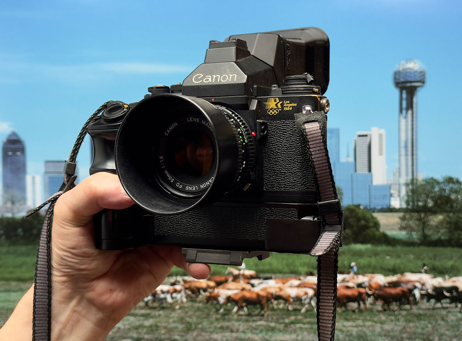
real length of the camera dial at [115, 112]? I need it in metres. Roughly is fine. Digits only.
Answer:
0.02
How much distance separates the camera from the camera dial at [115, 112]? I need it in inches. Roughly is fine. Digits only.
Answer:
19
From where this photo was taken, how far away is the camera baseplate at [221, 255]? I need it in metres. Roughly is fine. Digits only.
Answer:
0.47
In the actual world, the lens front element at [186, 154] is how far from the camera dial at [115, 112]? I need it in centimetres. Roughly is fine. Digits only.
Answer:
7
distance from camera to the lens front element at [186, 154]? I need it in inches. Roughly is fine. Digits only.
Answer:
18
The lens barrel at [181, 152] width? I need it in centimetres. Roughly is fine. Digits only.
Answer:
7
